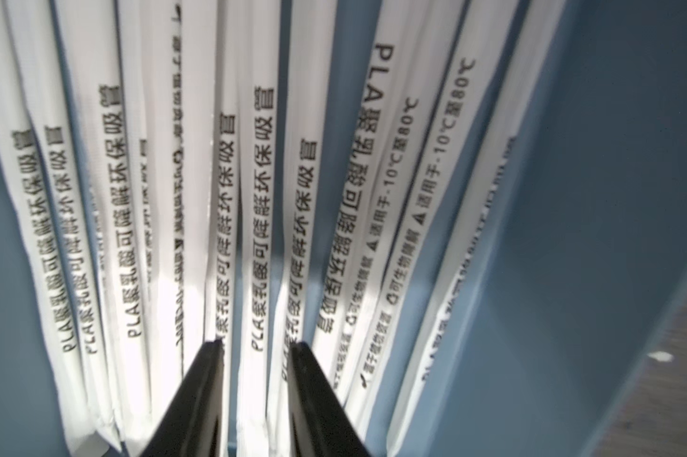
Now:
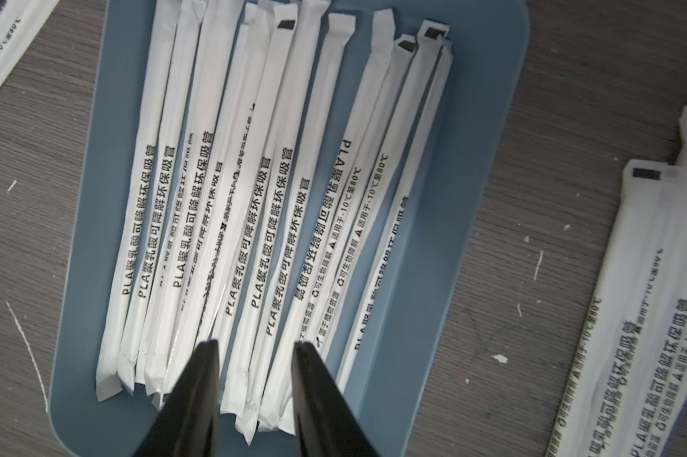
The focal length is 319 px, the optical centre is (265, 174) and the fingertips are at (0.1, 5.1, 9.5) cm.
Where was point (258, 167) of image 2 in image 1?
[216, 135]
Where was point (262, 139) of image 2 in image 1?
[210, 79]
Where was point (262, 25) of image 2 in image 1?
out of view
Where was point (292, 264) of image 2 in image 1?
[306, 286]
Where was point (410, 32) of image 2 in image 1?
out of view
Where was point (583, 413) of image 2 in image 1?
out of view
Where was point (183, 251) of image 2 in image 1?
[127, 289]
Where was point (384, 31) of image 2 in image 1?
out of view
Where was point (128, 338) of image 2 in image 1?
[94, 399]
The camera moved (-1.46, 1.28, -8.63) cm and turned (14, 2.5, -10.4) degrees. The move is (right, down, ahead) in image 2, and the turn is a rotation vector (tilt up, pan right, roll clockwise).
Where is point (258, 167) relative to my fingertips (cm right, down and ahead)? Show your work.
In image 1: (216, 135)
Lens distortion: small
With the camera's turn undone = (216, 135) rotated by (-14, -2.5, 10.4) degrees = (203, 203)
Parallax in x = 203 − 258 = -55 px
Pixels from centre = 203 − 265 = -62 px
Depth = (focal length × move right − pixels from centre × move ahead) ÷ parallax = (319 × (-1.46) − (-62) × (-8.63)) ÷ (-55) = (-465.74 − 535.06) ÷ (-55) = -1000.8 ÷ (-55) = 18.2 cm
Right of the camera = (x − centre x) × depth ÷ focal length = (258 − 265) × 18.2 ÷ 319 = -0.4 cm
Down from the camera = (y − centre y) × depth ÷ focal length = (167 − 174) × 18.2 ÷ 319 = -0.4 cm
From the fingertips = (right, down, depth) − fingertips = (-0.4, -0.4, 18.2) − (0.1, 5.1, 9.5) = (-0.5, -5.5, 8.7) cm
Would closing now pinch that exact spot? no
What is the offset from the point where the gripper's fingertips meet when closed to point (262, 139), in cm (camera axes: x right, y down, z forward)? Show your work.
In image 1: (210, 79)
Lens distortion: small
With the camera's turn undone = (210, 79) rotated by (-14, -2.5, 10.4) degrees = (209, 150)
Parallax in x = 209 − 262 = -53 px
Pixels from centre = 209 − 265 = -56 px
Depth = (focal length × move right − pixels from centre × move ahead) ÷ parallax = (319 × (-1.46) − (-56) × (-8.63)) ÷ (-53) = (-465.74 − 483.28) ÷ (-53) = -949.02 ÷ (-53) = 17.9 cm
Right of the camera ≈ -0.2 cm
Down from the camera ≈ -1.8 cm
From the fingertips = (right, down, depth) − fingertips = (-0.2, -1.8, 17.9) − (0.1, 5.1, 9.5) = (-0.3, -6.9, 8.4) cm
Would closing now pinch that exact spot? no
